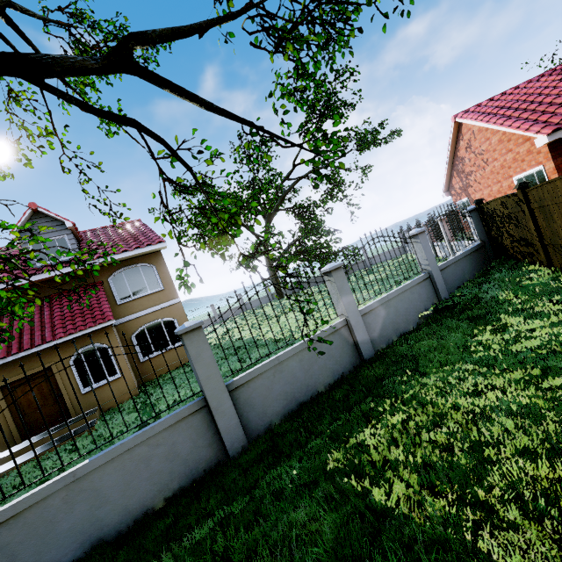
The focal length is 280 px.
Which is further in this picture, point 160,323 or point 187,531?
point 160,323

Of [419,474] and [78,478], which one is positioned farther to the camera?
[78,478]

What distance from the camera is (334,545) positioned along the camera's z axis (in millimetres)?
2805

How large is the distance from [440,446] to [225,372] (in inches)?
287

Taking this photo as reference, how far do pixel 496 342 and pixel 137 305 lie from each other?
14174 millimetres

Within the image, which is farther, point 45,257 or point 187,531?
point 45,257

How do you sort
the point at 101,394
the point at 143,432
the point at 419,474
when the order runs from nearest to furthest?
the point at 419,474 < the point at 143,432 < the point at 101,394

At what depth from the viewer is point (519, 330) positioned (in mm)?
5656

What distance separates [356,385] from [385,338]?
2.18 meters

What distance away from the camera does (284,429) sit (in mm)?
5332

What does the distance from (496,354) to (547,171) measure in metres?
9.25

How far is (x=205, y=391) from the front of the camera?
5.07m

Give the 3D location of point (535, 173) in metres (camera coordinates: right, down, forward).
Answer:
(9.81, -4.15, 10.84)

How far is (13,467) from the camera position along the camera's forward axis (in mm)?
8188

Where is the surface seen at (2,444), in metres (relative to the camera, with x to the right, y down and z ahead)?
(-9.47, 5.56, 9.55)

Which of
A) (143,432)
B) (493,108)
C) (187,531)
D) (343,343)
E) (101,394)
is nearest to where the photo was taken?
(187,531)

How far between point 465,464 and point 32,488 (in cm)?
887

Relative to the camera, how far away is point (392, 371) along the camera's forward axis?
18.7ft

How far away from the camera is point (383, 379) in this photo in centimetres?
583

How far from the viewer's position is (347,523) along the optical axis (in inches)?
124

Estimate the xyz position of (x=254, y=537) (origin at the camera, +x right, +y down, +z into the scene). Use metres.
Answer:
(-0.30, 2.92, 3.19)

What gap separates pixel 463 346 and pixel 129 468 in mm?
6551

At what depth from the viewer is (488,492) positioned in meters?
2.81
